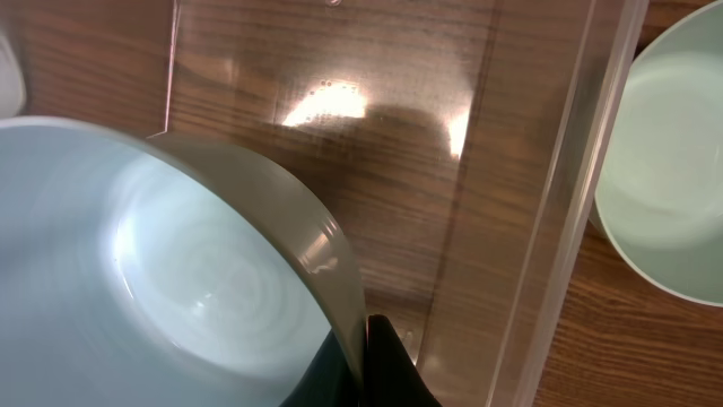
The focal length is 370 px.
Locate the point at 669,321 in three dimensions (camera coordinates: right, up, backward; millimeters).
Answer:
(169, -65, -197)

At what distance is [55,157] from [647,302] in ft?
0.88

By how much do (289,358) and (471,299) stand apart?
11.4 centimetres

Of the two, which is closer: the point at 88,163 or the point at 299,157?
the point at 88,163

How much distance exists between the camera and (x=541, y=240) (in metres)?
0.20

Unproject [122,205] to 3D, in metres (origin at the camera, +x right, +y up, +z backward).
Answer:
(-0.077, -0.001, -0.119)

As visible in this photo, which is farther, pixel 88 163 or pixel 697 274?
pixel 697 274

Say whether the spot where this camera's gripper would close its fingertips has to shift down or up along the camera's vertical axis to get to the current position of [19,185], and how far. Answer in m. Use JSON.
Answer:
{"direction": "up", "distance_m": 0.039}

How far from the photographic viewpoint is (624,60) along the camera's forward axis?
178 mm

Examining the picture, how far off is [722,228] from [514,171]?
109 mm

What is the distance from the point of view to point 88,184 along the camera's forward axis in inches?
4.34

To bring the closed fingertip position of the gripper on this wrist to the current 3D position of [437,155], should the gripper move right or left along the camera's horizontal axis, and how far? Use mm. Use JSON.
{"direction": "right", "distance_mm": 42}

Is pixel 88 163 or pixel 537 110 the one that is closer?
pixel 88 163

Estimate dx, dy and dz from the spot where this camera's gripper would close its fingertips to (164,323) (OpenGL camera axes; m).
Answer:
(-0.070, -0.009, -0.036)

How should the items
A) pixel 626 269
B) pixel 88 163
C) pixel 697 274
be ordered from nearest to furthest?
pixel 88 163 < pixel 697 274 < pixel 626 269

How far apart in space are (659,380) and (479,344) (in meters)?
0.10

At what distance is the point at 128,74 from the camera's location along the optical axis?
0.646 feet

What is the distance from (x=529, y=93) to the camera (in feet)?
0.60

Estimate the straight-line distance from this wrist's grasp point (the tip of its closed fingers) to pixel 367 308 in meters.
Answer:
0.12

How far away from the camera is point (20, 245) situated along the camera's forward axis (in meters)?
0.11

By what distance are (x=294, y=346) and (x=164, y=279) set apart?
0.166 ft

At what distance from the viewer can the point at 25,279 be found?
110 mm

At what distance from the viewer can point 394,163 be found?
7.65 inches

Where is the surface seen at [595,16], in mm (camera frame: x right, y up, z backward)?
(116, 90, -176)

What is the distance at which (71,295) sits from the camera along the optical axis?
0.12 meters

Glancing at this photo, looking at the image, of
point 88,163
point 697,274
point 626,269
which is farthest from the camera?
point 626,269

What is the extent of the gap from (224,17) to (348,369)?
7.41 inches
